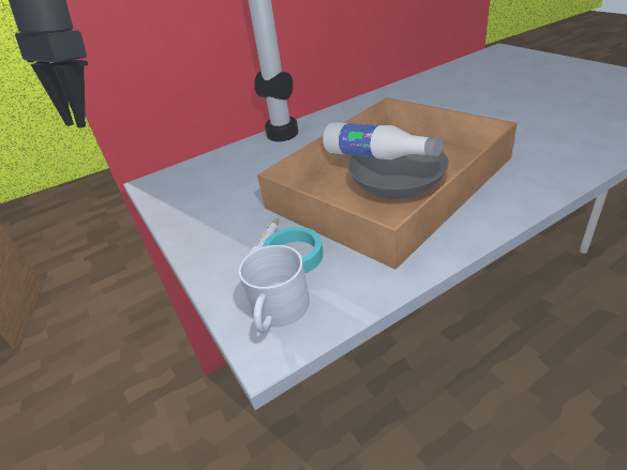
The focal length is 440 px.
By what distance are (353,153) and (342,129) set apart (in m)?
0.051

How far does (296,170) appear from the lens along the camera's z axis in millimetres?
871

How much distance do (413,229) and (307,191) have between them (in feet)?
0.901

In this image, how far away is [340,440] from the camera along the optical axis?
1300mm

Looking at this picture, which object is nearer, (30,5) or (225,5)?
(30,5)

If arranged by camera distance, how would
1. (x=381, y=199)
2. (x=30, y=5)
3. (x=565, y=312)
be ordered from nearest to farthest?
(x=30, y=5) → (x=381, y=199) → (x=565, y=312)

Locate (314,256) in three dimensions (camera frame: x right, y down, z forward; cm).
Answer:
(0.2, 3.3, 68.5)

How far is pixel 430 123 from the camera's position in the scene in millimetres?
965

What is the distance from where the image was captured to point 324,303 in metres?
0.635

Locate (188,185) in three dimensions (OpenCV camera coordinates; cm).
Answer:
(-27.2, -10.7, 95.7)

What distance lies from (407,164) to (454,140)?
146 mm

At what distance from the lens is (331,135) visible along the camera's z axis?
84.2 centimetres

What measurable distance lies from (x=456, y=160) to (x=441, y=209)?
22.6 cm

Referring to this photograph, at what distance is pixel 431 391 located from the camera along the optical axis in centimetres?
138.9

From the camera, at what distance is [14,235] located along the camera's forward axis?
7.954 ft

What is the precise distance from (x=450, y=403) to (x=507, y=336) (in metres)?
0.338

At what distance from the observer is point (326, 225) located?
28.99 inches

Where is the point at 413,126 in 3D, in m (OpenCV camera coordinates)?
(0.226, -0.245, 1.001)

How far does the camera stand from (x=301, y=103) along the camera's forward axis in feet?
4.027

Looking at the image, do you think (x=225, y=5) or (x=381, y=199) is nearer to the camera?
(x=381, y=199)

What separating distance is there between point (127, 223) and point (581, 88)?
2.127m

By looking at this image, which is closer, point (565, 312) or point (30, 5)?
point (30, 5)

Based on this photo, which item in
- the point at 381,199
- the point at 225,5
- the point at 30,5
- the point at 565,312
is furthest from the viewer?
the point at 565,312
